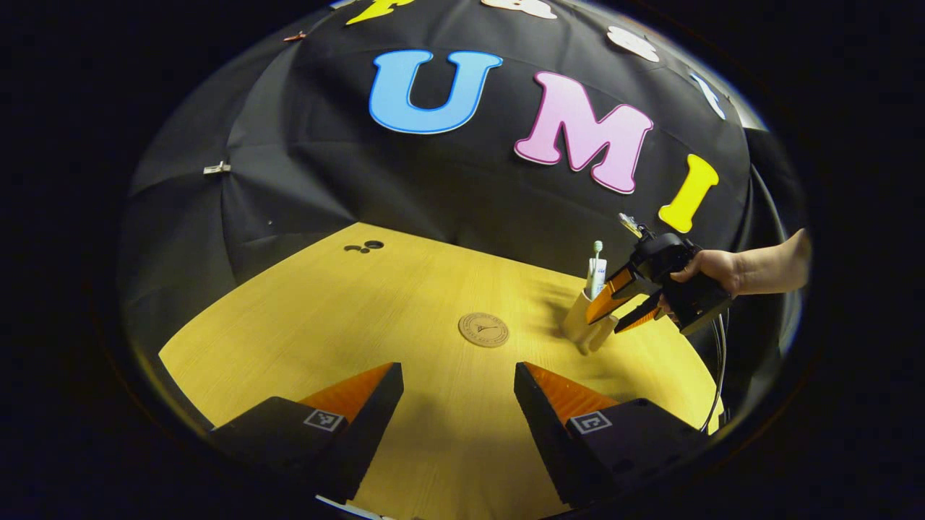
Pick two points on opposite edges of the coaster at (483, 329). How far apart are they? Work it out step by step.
Real size ≈ 9.0 cm
Edge pixels: (457, 323), (508, 336)
Size in pixels = √((508 − 457)² + (336 − 323)²) = 53 px
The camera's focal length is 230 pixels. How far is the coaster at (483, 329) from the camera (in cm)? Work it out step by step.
Distance = focal length × real size ÷ size in pixels = 230 × 9.0 ÷ 53 = 39.1 cm
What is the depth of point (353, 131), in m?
0.487
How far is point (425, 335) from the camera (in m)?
0.336
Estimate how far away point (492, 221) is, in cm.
63.2
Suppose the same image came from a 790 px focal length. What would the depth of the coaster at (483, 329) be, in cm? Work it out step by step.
Distance = focal length × real size ÷ size in pixels = 790 × 9.0 ÷ 53 = 134.2 cm
